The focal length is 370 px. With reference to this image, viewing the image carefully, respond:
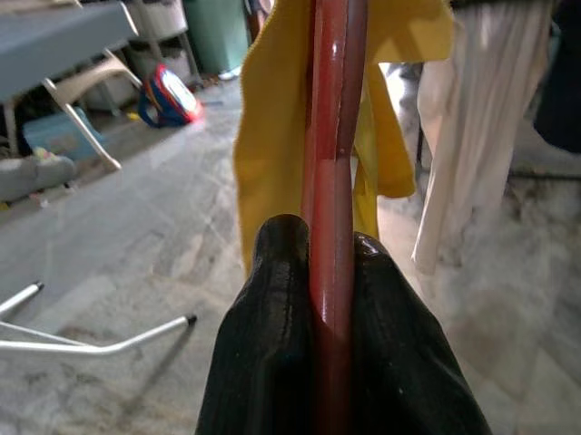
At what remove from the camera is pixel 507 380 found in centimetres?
79.0

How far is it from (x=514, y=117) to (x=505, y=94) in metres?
0.06

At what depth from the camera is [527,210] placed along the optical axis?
3.761 ft

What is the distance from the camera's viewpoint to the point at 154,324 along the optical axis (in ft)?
3.15

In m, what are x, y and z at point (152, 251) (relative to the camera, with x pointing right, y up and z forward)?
(-0.456, -0.110, 1.177)

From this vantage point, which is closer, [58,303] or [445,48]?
[445,48]

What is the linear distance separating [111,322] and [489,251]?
1064 mm

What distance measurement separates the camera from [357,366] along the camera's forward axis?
0.201 ft

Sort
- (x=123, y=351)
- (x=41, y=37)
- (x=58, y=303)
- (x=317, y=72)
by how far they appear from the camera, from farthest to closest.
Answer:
(x=58, y=303), (x=123, y=351), (x=41, y=37), (x=317, y=72)

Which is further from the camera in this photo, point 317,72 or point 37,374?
point 37,374

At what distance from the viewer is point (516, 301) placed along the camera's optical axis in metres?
0.91

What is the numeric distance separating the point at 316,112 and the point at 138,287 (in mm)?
1106

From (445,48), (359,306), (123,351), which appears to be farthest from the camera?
(123,351)

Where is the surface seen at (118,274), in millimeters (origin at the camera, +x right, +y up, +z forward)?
(-536, -174, 1116)

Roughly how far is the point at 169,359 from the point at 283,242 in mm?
924

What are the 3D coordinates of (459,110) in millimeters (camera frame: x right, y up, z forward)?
(327, 212, 718)

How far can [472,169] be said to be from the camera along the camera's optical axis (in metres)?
0.78

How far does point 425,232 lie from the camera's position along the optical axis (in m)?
0.89

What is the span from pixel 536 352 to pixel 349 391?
0.97m

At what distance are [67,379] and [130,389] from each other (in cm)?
17.1

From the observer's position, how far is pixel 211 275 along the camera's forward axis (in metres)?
1.07

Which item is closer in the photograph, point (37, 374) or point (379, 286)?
point (379, 286)

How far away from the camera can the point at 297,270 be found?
0.07 meters
